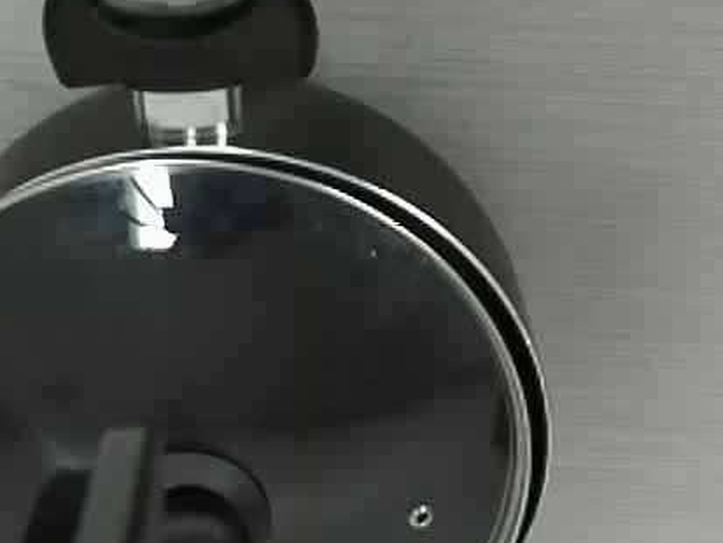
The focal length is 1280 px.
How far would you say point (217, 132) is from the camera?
16.66 inches

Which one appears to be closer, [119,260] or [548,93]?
[119,260]

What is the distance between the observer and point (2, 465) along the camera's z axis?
45.8 cm

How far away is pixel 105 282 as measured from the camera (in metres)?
0.424

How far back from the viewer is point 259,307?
42.6 cm

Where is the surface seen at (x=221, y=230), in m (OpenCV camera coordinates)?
(-0.046, -0.013, 0.416)

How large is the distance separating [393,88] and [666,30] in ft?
0.339

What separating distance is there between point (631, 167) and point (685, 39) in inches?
2.13

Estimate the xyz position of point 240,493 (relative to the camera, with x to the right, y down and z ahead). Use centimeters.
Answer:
(-4.0, 7.3, 42.0)

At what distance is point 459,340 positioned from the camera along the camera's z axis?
0.428 metres

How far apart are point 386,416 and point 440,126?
13.0 centimetres

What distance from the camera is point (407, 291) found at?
0.421 metres

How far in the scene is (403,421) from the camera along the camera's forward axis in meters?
0.441

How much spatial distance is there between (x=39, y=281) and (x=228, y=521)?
102mm

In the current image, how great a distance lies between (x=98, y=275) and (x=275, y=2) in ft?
0.348

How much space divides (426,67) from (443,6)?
0.96 inches

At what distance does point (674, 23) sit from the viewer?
1.617 ft

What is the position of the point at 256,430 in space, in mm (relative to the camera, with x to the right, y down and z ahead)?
(-37, 55, 443)

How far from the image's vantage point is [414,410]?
0.440 m

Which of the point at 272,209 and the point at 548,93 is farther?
the point at 548,93
